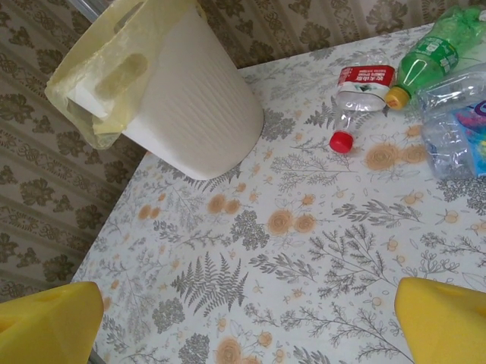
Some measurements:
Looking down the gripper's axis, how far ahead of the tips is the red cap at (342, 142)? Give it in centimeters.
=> Close to 33.4 cm.
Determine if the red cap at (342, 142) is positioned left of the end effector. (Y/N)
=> N
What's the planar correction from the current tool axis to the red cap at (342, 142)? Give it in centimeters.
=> Shift 13.9 cm to the right and 5.5 cm down.
